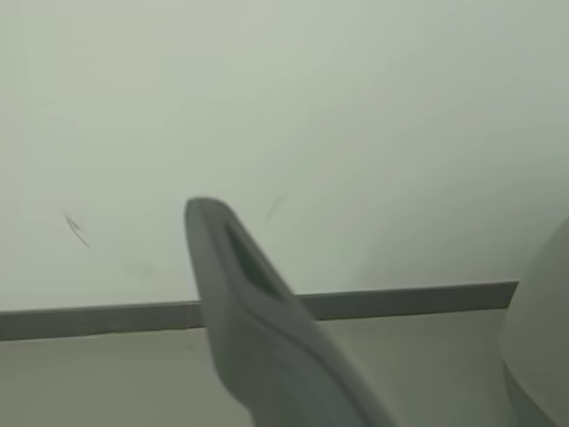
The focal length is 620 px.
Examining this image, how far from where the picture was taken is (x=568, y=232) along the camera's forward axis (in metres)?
0.71

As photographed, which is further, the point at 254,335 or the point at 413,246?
the point at 413,246

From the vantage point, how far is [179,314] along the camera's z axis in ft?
2.87

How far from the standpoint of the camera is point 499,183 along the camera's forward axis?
0.95 meters

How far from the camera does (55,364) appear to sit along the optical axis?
2.561 feet

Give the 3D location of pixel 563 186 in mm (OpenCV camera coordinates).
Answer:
(361, -41, 988)

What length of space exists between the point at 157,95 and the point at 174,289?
27.9 cm

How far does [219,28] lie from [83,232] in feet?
1.00

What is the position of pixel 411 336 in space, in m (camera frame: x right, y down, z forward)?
(0.161, 0.164, 0.969)

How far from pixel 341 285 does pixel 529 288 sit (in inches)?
10.22

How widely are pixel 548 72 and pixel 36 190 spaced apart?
648mm

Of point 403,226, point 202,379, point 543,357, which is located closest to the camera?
point 543,357

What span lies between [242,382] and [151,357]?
77.8 cm

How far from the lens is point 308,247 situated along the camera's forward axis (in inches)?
35.19

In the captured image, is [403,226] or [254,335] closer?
[254,335]

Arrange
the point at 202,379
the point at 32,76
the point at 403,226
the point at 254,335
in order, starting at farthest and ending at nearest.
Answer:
1. the point at 403,226
2. the point at 202,379
3. the point at 32,76
4. the point at 254,335

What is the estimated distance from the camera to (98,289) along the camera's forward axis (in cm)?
81.3

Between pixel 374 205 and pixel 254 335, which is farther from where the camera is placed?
pixel 374 205

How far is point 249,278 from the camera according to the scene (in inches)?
3.53

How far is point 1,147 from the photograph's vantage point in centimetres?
66.9

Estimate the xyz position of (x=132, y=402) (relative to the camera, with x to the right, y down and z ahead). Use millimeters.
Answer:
(-179, 230, 762)

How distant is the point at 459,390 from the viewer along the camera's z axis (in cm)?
89.6

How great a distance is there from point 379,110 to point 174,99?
0.26 meters
